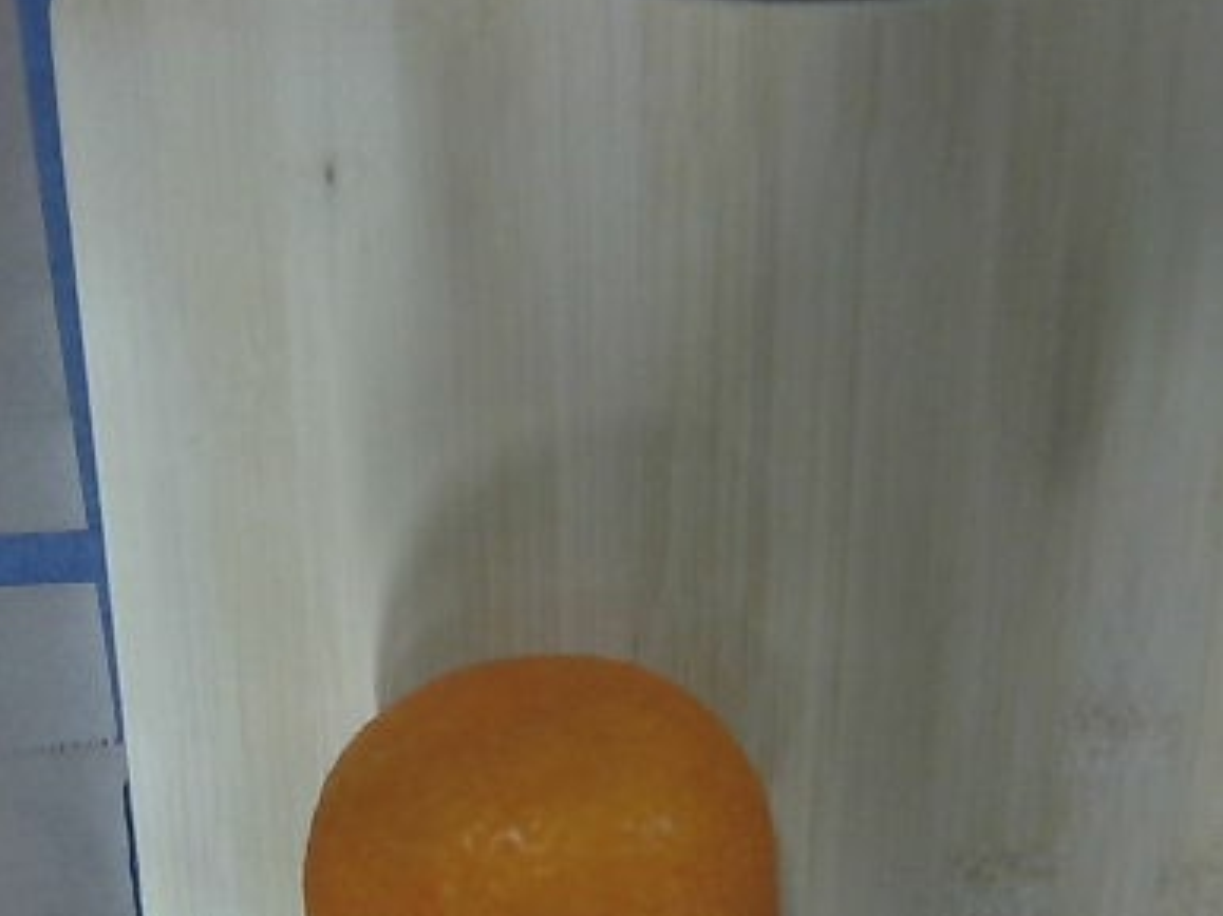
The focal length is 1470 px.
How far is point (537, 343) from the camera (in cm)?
22.1
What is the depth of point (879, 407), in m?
0.222
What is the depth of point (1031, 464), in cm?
22.4
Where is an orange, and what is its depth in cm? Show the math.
Location: (540, 860)
Opposite edges: (308, 914), (777, 914)
Apparent span = 777 - 308 = 469 px
Real span ~ 6.7 cm
Depth = focal length * real span / apparent span = 1470 * 6.7 / 469 = 21.0 cm
